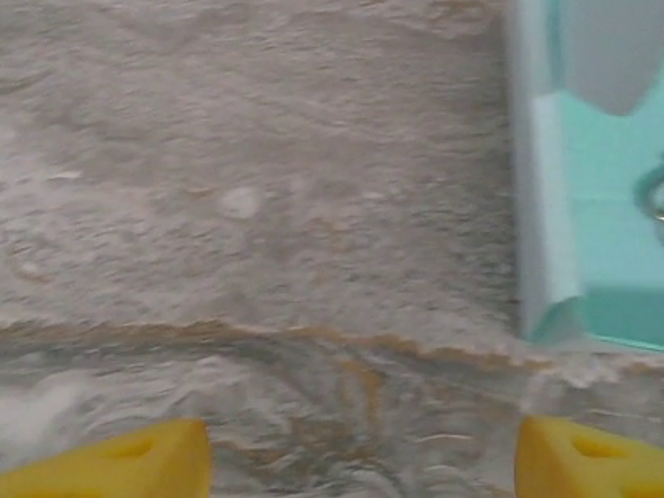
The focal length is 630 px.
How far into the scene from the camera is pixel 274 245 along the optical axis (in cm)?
17.9

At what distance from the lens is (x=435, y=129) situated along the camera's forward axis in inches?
7.43

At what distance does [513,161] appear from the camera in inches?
7.22

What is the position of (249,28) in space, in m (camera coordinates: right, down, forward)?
(-0.027, -0.072, 0.204)

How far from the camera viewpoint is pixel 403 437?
0.528 feet

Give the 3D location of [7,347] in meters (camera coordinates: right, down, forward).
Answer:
(-0.088, 0.026, 0.174)

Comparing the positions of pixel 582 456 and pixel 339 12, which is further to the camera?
pixel 339 12

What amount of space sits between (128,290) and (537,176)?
0.369ft

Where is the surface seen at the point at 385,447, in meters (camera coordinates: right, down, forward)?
(0.014, 0.050, 0.160)

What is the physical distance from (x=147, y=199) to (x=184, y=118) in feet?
0.092

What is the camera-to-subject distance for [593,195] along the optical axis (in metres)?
0.178

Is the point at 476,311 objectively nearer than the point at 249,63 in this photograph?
Yes

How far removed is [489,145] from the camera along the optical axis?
0.611 ft

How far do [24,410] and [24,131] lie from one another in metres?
0.084

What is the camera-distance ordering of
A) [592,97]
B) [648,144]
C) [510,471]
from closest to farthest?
[592,97] → [510,471] → [648,144]

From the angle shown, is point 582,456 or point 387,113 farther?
point 387,113

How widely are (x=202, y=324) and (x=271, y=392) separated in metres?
0.026

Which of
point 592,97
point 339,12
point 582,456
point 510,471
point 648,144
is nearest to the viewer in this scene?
point 582,456

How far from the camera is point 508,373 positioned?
0.165 metres

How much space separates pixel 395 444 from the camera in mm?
161

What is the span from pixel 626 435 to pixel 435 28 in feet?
0.434

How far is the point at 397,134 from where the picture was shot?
189mm

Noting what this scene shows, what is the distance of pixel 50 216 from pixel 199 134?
4.9 cm
